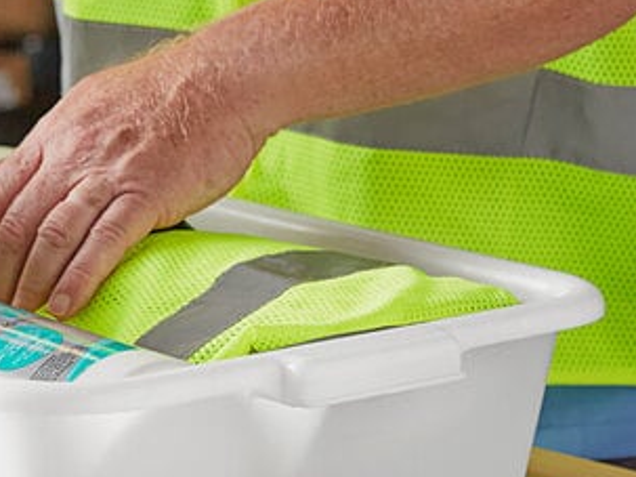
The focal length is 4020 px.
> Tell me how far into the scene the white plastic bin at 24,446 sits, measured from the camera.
1.9 metres.
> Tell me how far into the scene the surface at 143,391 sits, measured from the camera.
1.9 metres.
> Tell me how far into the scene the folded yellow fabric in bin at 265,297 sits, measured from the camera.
2.0 metres.
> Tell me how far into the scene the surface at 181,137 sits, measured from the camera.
2.2 metres.
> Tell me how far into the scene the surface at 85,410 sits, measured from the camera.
1.9 metres.
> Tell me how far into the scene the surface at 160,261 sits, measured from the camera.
2.1 metres.
